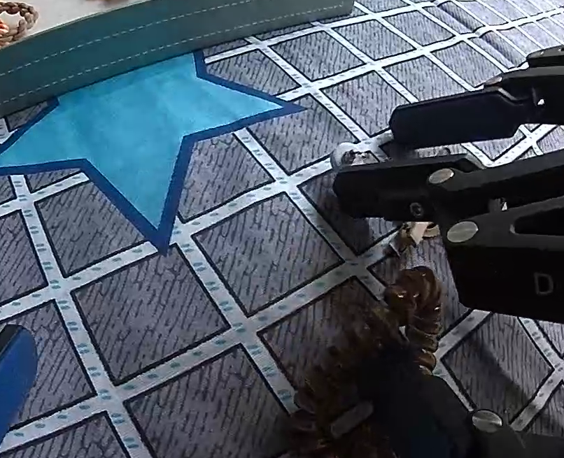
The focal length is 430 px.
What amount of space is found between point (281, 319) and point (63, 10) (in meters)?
0.21

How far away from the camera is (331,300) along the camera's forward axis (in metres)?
0.13

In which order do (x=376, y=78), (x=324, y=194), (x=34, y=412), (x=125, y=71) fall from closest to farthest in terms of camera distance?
(x=34, y=412), (x=324, y=194), (x=125, y=71), (x=376, y=78)

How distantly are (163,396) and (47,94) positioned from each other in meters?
0.14

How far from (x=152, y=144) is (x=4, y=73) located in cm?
7.0

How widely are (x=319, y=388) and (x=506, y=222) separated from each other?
6.7cm

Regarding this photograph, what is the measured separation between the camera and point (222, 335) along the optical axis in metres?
0.12

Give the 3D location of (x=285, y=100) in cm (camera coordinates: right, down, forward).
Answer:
(0.3, -5.5, 18.2)

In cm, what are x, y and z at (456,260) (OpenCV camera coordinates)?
(3.6, 0.7, 8.3)

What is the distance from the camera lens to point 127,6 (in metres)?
0.15

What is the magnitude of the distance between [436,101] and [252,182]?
78 mm

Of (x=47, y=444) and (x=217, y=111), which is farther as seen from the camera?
(x=217, y=111)

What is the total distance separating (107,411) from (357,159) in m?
0.12

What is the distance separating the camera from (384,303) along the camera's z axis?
13.2 centimetres

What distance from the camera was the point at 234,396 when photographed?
112mm

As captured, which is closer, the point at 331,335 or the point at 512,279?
the point at 512,279

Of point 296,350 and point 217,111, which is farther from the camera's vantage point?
point 217,111

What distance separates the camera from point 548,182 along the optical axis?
0.09 metres

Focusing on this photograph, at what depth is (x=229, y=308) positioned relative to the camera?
0.13 m

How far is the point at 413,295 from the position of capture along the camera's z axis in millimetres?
127

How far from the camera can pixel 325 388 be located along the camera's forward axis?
116 mm

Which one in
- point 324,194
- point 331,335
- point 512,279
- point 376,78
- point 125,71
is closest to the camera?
point 512,279

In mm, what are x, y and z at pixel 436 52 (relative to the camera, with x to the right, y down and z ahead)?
(93, -99, 224)
